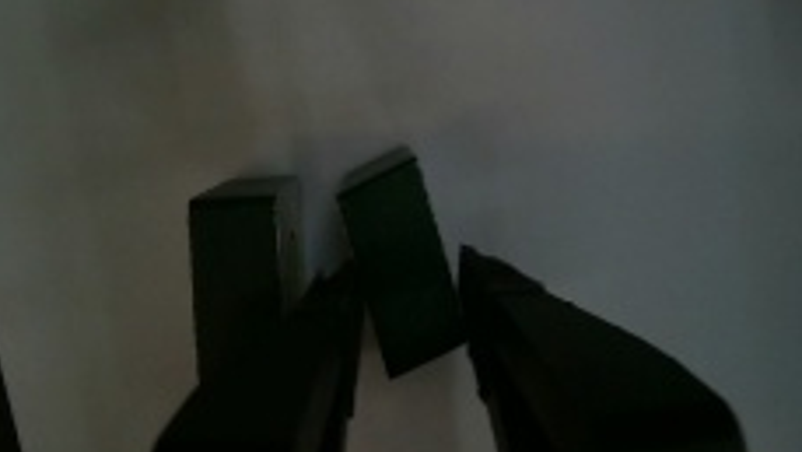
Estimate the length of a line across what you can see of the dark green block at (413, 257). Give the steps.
True size: about 2.1 cm
Endpoints: (362, 272), (443, 249)
Size in pixels = sqrt((443 - 362)^2 + (272 - 249)^2) = 84 px
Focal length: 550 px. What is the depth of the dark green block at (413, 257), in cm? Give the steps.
Depth = focal length * true size / size in pixels = 550 * 2.1 / 84 = 13.8 cm
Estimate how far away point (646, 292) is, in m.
0.174
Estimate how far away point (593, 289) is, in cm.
17.3
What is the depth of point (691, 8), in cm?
16.2
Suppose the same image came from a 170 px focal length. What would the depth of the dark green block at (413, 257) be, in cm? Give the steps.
Depth = focal length * true size / size in pixels = 170 * 2.1 / 84 = 4.2 cm
